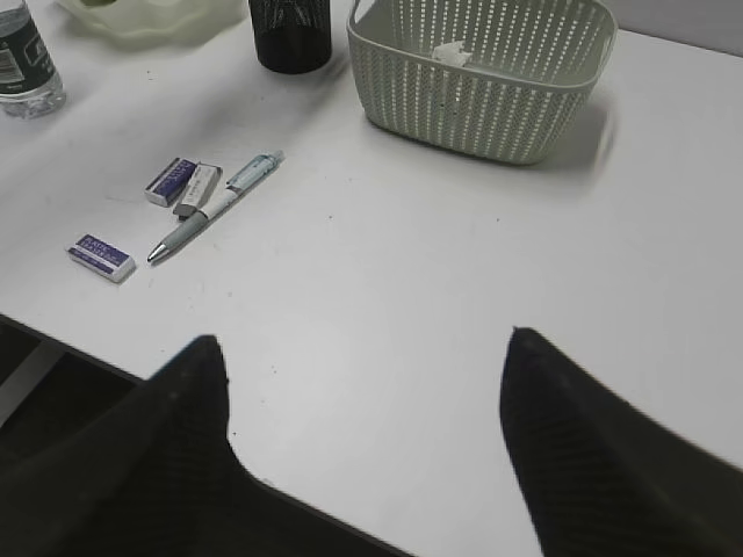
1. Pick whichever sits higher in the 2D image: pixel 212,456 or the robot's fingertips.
the robot's fingertips
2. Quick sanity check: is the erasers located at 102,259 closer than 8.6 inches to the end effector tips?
no
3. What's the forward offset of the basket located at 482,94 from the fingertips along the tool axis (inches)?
13.3 inches
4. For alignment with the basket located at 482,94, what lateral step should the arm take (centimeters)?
9.2 centimeters to the right
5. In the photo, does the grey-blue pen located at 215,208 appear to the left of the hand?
yes
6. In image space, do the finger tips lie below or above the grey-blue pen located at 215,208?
below
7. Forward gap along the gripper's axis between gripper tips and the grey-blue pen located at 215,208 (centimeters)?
32.1 centimeters
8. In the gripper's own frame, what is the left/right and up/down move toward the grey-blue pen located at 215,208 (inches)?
4.4 inches to the left, 3.0 inches down
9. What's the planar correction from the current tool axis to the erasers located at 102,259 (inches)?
7.2 inches to the left, 3.8 inches down
